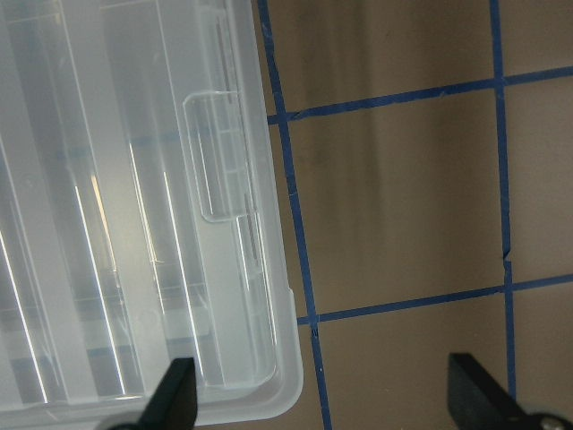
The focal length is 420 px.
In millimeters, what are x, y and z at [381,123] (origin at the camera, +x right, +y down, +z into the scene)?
(102, -100, 454)

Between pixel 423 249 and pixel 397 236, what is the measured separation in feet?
0.120

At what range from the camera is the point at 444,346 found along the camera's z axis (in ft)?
1.694

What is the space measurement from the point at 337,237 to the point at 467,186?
0.157 metres

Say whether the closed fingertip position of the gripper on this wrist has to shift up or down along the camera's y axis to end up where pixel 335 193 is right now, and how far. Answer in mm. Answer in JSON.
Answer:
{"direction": "up", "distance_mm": 82}

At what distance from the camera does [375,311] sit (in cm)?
50.3

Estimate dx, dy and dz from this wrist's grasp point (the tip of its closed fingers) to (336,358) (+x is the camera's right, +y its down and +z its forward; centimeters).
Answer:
(4.8, 12.1, 35.6)

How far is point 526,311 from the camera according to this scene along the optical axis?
50.8cm

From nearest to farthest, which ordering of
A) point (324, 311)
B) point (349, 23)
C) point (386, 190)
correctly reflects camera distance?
point (349, 23), point (386, 190), point (324, 311)

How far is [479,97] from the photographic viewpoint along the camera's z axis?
0.450 metres

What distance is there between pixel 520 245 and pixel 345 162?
23.2 centimetres

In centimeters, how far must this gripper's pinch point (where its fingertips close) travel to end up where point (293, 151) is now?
32.4

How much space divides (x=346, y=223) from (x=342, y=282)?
2.84 inches

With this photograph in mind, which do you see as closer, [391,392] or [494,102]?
[494,102]

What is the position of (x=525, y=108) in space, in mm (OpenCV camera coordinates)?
(259, -116, 454)

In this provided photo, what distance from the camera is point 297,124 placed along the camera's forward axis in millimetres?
452

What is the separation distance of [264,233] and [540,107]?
353 mm

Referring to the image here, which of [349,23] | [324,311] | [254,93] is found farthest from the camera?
[324,311]

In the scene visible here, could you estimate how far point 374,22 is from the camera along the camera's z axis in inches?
16.97

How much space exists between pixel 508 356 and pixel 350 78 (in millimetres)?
395

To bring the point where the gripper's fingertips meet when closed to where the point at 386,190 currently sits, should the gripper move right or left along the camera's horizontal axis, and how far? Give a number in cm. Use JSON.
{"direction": "right", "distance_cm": 9.9}

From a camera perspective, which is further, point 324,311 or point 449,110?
point 324,311

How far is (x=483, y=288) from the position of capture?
1.640 feet

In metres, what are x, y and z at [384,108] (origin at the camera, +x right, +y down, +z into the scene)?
(0.104, -0.115, 0.450)

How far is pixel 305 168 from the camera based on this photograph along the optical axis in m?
0.463

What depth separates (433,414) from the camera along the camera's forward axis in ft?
1.768
